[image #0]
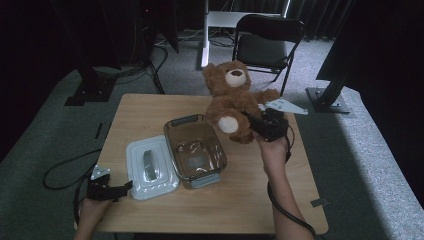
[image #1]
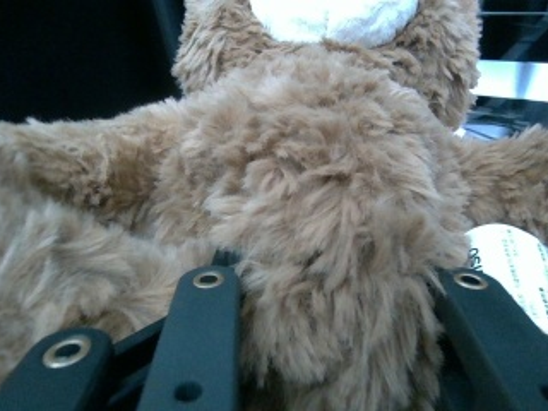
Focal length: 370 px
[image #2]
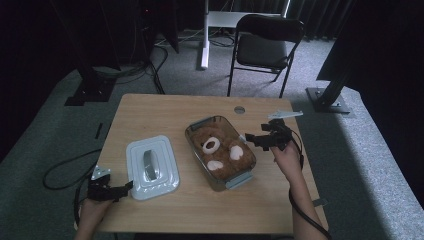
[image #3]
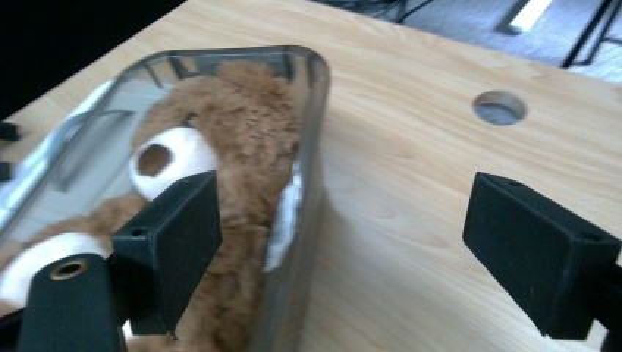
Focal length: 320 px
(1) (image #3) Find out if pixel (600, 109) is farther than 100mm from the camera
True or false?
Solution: True
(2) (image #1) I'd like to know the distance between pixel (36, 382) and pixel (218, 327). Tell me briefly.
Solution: It's about 26mm.
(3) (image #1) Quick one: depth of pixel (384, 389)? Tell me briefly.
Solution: Close to 69mm.
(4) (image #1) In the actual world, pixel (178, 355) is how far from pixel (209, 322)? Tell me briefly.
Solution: It's about 8mm.
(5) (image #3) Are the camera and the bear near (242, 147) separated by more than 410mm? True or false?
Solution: False
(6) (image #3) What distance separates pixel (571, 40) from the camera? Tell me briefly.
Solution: Roughly 1245mm.
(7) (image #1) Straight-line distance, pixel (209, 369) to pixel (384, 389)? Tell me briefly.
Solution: 35mm
